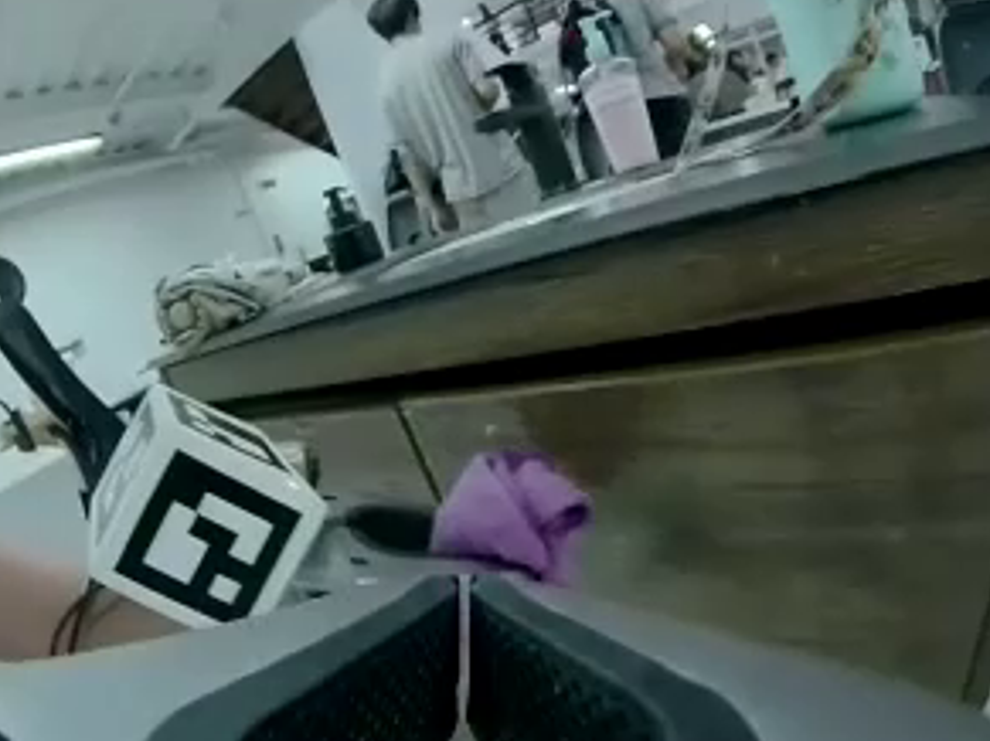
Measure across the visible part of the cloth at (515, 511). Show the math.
True size ≈ 7.0 cm
Edges: (446, 495), (581, 527)
Size in the image = √((581 - 446)² + (527 - 495)²) = 139 px
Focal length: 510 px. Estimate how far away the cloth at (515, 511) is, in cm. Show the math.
Distance from the camera = focal length · true size / size in the image = 510 · 7.0 / 139 = 25.7 cm
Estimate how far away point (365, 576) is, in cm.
19.5
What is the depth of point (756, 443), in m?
0.24
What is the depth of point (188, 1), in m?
3.05
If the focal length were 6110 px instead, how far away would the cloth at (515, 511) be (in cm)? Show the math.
Distance from the camera = focal length · true size / size in the image = 6110 · 7.0 / 139 = 307.7 cm
